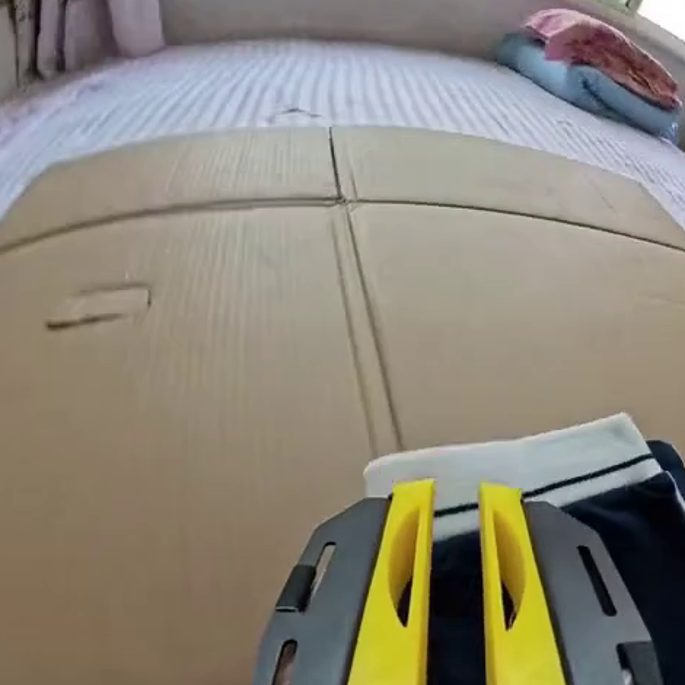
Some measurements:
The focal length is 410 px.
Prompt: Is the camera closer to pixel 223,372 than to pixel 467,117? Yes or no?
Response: Yes.

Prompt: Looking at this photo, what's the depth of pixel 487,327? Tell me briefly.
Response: Maybe 40.8 centimeters.

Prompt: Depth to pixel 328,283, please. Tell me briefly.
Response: Roughly 43.6 centimeters from the viewpoint.

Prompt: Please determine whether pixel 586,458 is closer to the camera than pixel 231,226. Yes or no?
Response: Yes.

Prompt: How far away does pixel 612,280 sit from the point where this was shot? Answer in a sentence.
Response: That's 51.1 centimeters.

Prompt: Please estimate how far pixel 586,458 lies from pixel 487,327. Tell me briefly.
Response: Around 18.4 centimeters.

